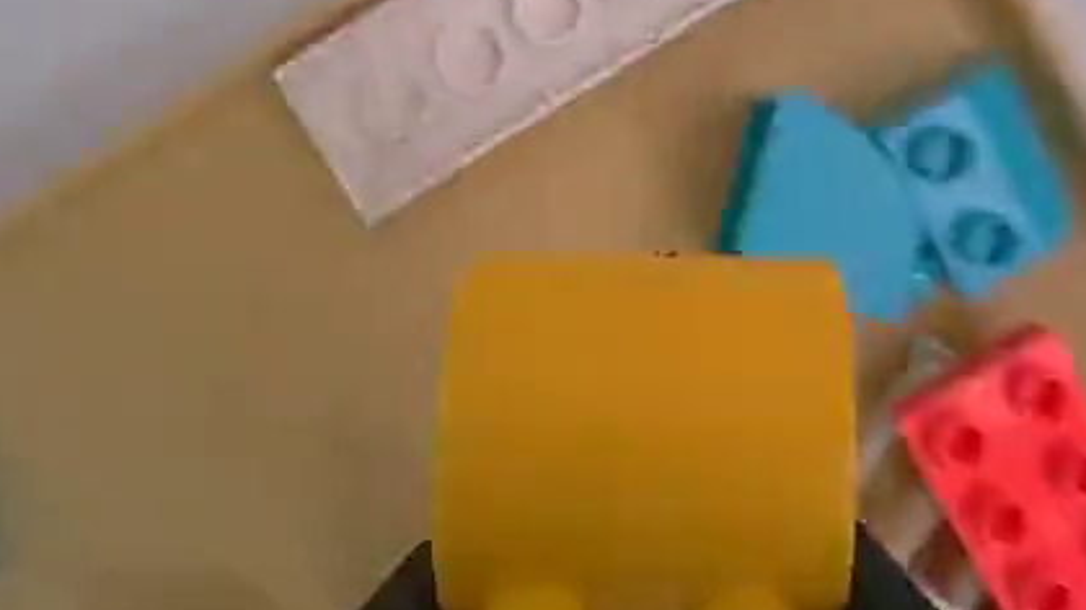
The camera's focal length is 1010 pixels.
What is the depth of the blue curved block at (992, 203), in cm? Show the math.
Actual size ~ 3.2 cm
Edges: (937, 93), (1024, 266)
Size in the image = sqrt((1024 - 937)**2 + (266 - 93)**2) = 194 px
Depth = focal length * actual size / size in the image = 1010 * 3.2 / 194 = 16.7 cm
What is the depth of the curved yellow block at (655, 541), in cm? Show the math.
Actual size ~ 3.1 cm
Edges: (435, 541), (849, 541)
Size in the image = 849 - 435 = 414 px
Depth = focal length * actual size / size in the image = 1010 * 3.1 / 414 = 7.6 cm
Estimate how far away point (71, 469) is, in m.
0.197
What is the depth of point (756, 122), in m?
0.179
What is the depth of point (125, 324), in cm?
19.4
